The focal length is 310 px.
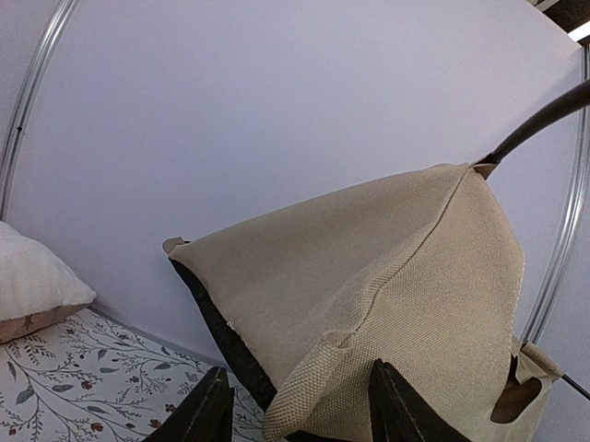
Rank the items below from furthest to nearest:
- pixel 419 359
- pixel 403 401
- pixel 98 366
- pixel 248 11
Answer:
pixel 248 11
pixel 98 366
pixel 419 359
pixel 403 401

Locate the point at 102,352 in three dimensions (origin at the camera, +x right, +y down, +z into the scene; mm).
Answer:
(-296, 204, 389)

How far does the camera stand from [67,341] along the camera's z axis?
0.366m

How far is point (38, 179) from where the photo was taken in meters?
0.497

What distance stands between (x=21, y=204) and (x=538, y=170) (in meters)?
1.088

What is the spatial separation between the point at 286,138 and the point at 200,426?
46.9cm

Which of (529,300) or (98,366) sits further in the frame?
(529,300)

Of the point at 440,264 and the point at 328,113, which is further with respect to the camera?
the point at 328,113

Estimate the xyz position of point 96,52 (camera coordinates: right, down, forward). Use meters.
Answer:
(-0.403, -0.338, 0.483)

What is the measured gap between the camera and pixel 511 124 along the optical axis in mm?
496

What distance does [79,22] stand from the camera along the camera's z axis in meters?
0.477

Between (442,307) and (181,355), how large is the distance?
1.592ft

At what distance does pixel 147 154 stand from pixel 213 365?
380mm

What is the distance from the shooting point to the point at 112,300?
1.669 ft

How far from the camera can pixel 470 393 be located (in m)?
0.106

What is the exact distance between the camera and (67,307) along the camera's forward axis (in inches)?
14.17

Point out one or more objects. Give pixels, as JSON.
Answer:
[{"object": "pet tent", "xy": [369, 276]}]

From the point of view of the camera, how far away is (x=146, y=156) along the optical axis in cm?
49.6
